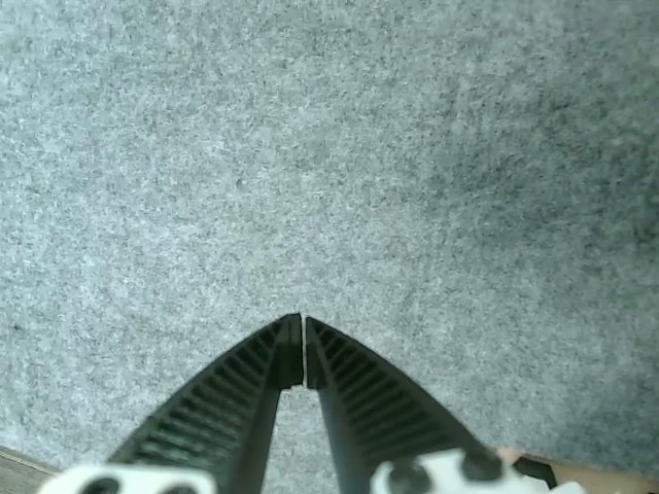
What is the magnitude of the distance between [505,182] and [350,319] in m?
0.094

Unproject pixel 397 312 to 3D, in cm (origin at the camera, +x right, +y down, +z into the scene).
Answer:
(3.3, 3.0, 21.9)

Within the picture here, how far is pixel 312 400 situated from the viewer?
0.235 metres

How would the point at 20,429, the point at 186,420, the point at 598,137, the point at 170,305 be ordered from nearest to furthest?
the point at 186,420 → the point at 598,137 → the point at 170,305 → the point at 20,429

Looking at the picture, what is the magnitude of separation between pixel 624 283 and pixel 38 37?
0.310 metres

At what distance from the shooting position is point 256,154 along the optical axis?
0.227m

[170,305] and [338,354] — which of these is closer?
[338,354]

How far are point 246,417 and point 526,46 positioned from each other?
18.4 cm

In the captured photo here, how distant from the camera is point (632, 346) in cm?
19.8

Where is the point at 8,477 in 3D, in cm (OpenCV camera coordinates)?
(-77.1, 55.4, 111.2)

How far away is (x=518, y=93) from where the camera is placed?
0.647 feet

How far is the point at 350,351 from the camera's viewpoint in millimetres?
117

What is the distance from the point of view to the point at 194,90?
0.231 metres

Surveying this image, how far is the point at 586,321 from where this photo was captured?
0.201 m

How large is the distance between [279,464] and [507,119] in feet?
0.658

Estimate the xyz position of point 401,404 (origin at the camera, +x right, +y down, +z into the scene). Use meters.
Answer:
(0.015, 0.032, 0.096)

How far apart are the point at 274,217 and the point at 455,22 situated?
11.8cm

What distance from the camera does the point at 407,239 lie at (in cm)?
21.4

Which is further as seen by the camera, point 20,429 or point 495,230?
point 20,429

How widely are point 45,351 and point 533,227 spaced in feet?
0.883

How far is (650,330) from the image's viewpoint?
0.196m

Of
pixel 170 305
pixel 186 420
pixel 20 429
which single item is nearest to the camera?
pixel 186 420
